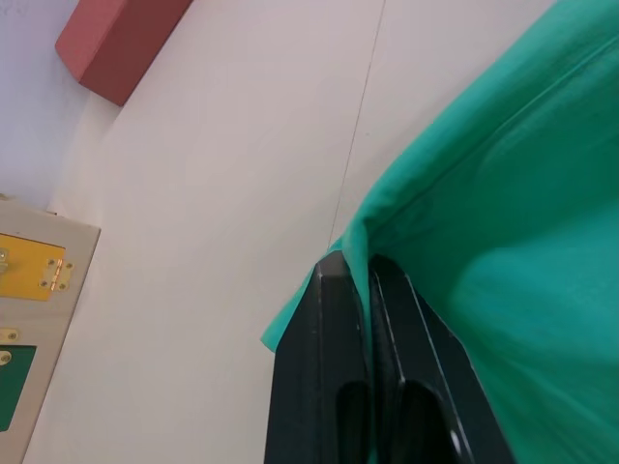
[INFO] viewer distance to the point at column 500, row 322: 0.080 m.
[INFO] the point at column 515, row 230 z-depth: 0.081 m.
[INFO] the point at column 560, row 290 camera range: 0.076 m.
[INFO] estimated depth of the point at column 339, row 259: 0.076 m.
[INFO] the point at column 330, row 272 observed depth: 0.074 m.
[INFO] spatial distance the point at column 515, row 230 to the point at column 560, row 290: 0.015 m.
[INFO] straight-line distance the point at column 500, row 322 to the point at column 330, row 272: 0.039 m.
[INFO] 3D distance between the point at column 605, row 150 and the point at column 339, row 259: 0.054 m.
